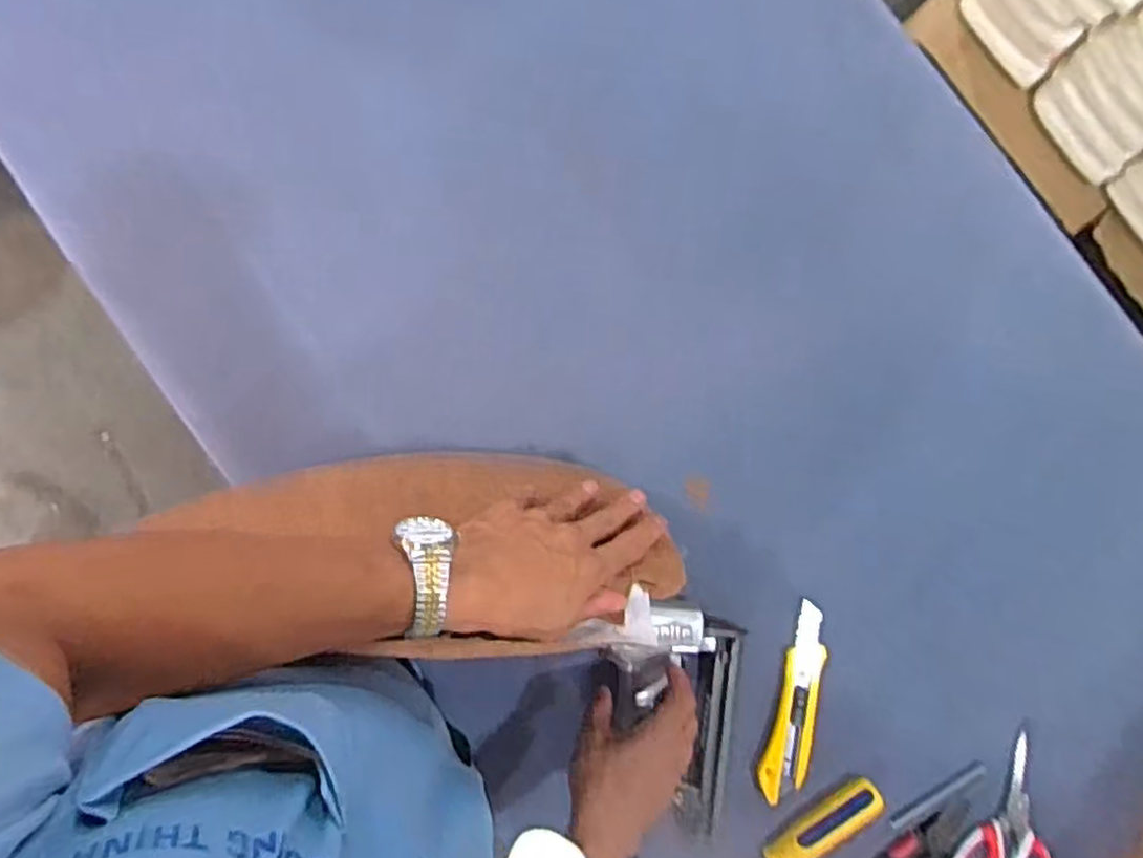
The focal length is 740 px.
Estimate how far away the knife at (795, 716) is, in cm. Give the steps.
Edge pixels: (822, 613), (771, 807)
True span across the view: about 17.6 cm
Span in pixels = sqrt((822 - 771)^2 + (807 - 613)^2) = 201 px
Depth = focal length * true span / span in pixels = 740 * 17.6 / 201 = 64.8 cm
